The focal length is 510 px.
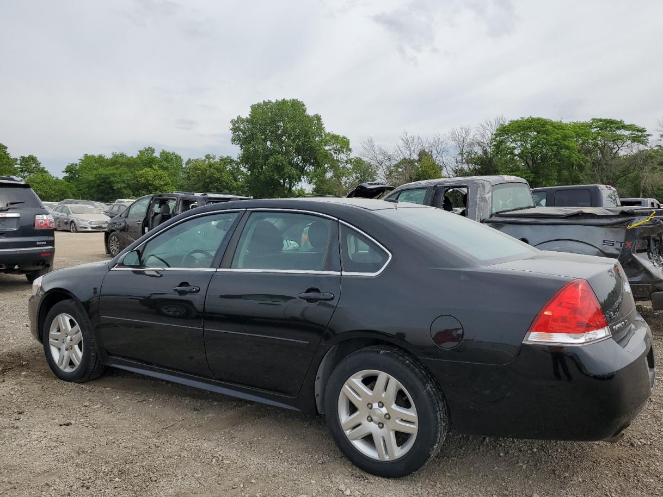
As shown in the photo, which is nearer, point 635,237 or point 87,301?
point 87,301

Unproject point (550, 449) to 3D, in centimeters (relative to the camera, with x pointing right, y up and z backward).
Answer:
(132, -121, -307)

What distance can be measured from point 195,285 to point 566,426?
2.35 metres

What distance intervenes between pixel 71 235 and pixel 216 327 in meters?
24.5

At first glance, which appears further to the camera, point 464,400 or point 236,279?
point 236,279

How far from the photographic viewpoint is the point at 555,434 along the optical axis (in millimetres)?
2428

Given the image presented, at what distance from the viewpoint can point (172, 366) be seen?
3601mm

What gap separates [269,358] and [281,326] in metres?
0.24

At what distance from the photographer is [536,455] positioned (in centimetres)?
301

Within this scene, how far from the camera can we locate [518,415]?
243cm

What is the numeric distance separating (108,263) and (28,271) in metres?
5.60

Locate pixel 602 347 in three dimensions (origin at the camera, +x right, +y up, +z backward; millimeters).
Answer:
(1272, -464, -2394)

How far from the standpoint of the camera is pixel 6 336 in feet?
18.6

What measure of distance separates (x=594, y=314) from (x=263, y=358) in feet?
6.02

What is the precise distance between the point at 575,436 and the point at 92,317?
11.3 ft

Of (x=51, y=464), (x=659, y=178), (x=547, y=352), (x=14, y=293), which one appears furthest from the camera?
(x=659, y=178)

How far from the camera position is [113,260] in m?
4.03

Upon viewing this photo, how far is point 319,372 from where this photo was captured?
292cm

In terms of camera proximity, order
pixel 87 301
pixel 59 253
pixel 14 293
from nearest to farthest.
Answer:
pixel 87 301 < pixel 14 293 < pixel 59 253

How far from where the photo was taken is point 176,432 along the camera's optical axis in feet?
11.0

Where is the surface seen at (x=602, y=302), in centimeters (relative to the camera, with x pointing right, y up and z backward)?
(133, -27, -250)

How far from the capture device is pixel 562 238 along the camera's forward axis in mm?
5436

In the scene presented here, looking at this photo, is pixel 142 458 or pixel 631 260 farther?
pixel 631 260
